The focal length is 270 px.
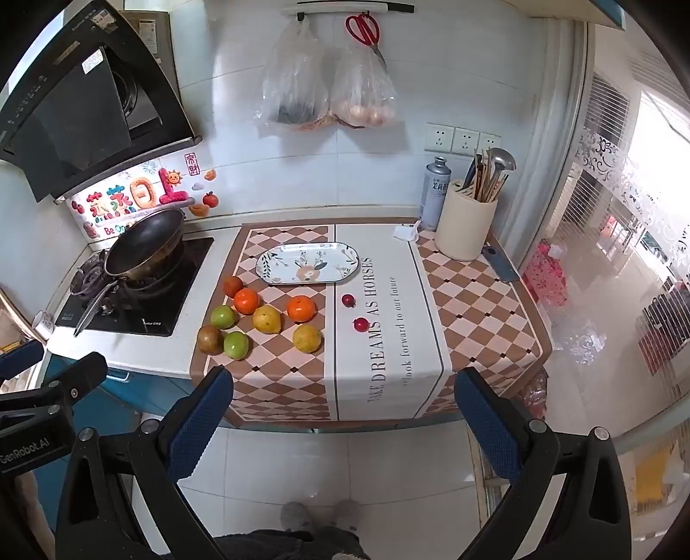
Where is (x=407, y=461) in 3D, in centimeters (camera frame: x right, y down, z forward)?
(29.8, 77.5, 102.3)

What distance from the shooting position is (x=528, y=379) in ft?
2.007

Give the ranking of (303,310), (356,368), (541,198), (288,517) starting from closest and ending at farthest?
(356,368), (303,310), (541,198), (288,517)

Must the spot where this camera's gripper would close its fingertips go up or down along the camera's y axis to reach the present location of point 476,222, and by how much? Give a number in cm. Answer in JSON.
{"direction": "up", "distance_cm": 22.4}

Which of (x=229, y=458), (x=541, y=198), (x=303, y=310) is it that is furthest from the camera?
(x=229, y=458)

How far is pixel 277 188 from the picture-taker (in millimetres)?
802

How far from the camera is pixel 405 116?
0.626 meters

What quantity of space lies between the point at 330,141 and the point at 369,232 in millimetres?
313

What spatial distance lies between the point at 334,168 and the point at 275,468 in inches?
49.23

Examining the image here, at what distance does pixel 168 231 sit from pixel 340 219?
1.939 ft

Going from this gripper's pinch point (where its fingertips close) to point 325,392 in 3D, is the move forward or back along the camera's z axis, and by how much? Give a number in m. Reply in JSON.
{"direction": "forward", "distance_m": 0.422}

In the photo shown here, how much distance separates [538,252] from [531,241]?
53mm

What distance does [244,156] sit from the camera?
0.702 m

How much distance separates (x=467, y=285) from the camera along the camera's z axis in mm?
672

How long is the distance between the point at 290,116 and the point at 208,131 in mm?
302

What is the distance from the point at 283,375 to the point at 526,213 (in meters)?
0.867

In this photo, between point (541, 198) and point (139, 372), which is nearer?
point (139, 372)

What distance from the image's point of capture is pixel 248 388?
0.537 m

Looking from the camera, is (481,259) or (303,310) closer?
(303,310)

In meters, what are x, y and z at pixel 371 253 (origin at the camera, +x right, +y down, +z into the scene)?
(0.083, -0.116, 0.765)

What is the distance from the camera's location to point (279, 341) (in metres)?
0.573

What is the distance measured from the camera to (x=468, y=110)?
0.589 m

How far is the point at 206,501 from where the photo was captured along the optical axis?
0.847 meters

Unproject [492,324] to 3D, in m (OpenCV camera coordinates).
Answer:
(0.372, 0.078, 0.585)

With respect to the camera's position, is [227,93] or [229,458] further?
[229,458]

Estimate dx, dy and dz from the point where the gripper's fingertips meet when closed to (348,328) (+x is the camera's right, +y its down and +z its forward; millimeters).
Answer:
(11, 43, 465)

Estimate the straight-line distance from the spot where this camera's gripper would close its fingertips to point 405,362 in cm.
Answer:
43.7
